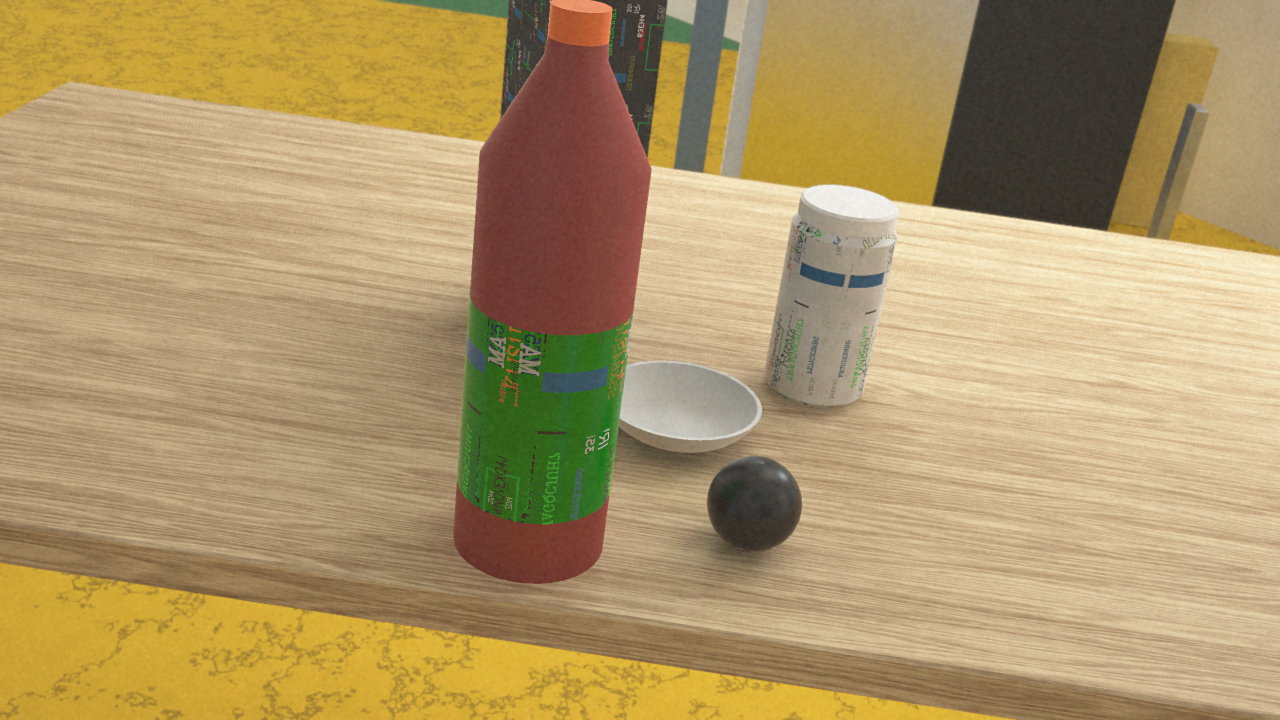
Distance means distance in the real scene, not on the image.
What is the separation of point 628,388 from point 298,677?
1.027m

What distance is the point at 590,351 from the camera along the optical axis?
68.1cm

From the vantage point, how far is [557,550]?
0.733 m

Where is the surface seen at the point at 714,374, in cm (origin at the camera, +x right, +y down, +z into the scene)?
(5.3, 1.0, 94.4)

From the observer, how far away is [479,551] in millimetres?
739

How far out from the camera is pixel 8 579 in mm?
1871

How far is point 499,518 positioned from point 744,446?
0.237 metres

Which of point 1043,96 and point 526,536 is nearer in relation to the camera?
point 526,536

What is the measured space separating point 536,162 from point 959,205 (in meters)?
3.343

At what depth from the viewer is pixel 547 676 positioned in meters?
1.825

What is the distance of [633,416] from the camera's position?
91.5cm

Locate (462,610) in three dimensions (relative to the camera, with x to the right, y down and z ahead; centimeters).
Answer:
(-9.8, 13.8, 73.0)

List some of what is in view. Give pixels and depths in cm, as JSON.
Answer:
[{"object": "bottle", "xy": [550, 311], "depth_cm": 66.4}, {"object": "bowl", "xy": [686, 406], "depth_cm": 93.8}]

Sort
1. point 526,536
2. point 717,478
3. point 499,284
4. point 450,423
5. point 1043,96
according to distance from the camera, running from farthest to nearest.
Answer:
point 1043,96 > point 450,423 > point 717,478 > point 526,536 > point 499,284

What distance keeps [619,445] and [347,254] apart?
358mm

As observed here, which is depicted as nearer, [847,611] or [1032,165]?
[847,611]

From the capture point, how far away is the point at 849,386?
3.154 feet

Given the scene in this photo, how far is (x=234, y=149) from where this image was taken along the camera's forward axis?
1314 mm
